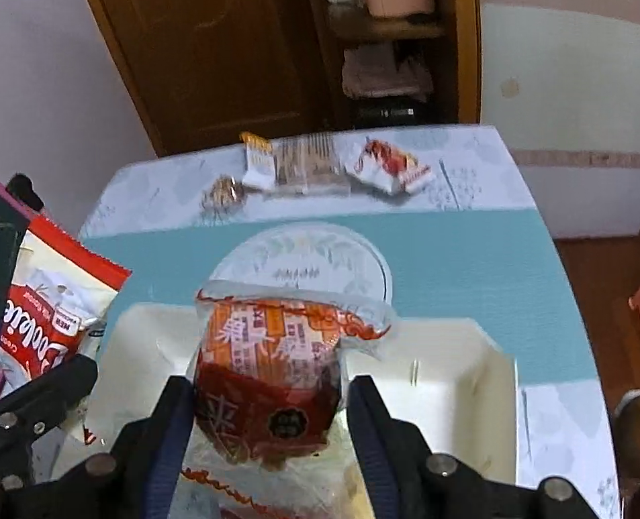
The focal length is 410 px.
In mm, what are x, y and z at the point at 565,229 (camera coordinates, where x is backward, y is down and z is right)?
(-1201, -107, 827)

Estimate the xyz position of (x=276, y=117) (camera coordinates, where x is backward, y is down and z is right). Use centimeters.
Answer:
(-165.8, -60.4, -17.3)

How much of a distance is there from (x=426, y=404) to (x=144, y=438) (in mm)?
280

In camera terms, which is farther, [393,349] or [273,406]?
[393,349]

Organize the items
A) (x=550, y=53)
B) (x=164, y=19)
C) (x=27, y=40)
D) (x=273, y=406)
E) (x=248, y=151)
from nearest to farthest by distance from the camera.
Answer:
1. (x=273, y=406)
2. (x=248, y=151)
3. (x=550, y=53)
4. (x=27, y=40)
5. (x=164, y=19)

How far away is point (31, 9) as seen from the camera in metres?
0.924

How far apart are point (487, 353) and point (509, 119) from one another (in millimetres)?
879

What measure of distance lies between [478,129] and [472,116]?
0.408 m

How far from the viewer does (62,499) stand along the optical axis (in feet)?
0.180

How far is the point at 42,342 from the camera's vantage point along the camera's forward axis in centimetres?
13.1

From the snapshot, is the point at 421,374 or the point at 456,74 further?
the point at 456,74

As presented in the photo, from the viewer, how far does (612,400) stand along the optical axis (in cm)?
85.5

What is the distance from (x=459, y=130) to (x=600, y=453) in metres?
0.485

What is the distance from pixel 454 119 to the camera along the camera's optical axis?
0.983 meters

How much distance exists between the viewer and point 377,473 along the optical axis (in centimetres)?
8.4

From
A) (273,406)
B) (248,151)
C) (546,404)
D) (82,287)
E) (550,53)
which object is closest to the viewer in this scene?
(273,406)

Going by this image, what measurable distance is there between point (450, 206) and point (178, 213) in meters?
0.360

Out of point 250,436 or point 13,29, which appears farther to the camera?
point 13,29

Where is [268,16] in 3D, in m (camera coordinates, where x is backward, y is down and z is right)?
(-1.329, -0.908, -0.163)

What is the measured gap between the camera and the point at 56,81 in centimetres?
109.9

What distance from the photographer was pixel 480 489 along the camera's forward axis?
2.59 inches

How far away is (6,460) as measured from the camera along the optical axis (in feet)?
0.274

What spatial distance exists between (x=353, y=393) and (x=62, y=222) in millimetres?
1367
